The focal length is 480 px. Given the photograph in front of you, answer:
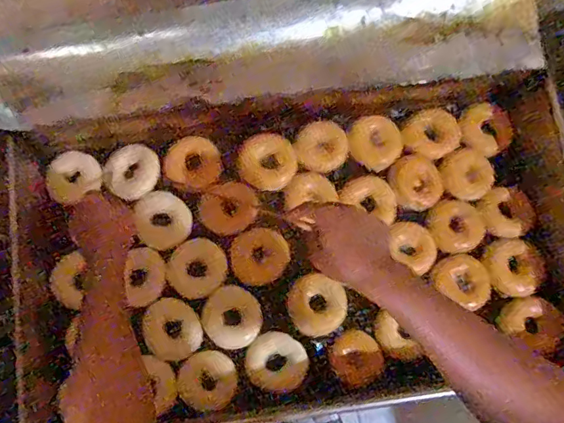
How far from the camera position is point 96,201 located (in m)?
0.793

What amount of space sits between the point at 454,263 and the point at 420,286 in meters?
0.072

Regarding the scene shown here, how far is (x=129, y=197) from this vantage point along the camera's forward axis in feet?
2.652

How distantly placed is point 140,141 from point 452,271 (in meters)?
0.566

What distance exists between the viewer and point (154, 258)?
790 millimetres

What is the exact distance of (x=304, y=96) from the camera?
0.824 meters

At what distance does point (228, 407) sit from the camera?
2.380 feet

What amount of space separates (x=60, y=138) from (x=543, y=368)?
82.9cm

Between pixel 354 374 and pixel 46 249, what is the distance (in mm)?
523

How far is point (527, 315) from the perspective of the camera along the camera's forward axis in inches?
31.04

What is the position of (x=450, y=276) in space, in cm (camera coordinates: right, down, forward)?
(27.7, 10.9, 81.8)

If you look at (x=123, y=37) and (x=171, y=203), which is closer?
(x=123, y=37)

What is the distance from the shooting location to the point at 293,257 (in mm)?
811

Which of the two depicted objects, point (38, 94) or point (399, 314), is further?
point (399, 314)

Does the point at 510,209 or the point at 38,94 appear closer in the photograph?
the point at 38,94

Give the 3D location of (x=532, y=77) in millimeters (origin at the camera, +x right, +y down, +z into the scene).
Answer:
(388, -206, 801)

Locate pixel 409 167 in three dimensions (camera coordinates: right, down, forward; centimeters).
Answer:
(21.8, -7.4, 86.2)

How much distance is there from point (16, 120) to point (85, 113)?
0.331ft

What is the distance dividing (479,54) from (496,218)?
0.268 metres

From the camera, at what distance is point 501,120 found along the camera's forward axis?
2.787 feet

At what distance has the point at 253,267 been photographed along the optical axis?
2.631ft
